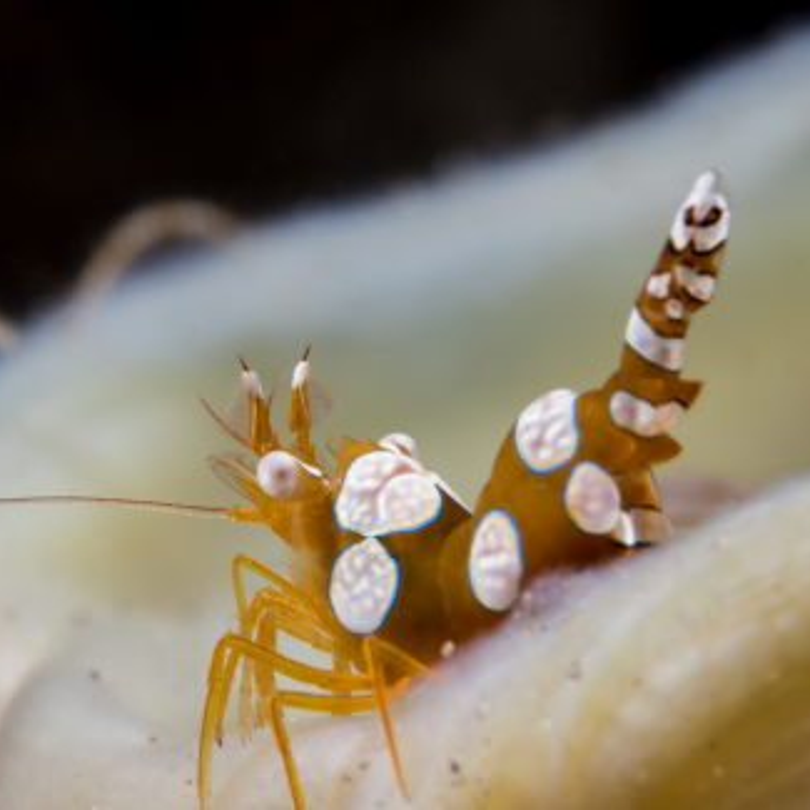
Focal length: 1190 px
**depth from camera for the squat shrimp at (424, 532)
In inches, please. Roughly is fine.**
Its depth is about 1in.

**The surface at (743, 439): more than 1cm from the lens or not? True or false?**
True

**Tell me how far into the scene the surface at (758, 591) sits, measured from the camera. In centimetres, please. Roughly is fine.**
That's 2cm.

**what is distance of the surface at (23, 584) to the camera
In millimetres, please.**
The camera is 34mm from the surface at (23, 584).

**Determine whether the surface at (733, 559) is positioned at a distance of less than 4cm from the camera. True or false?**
True

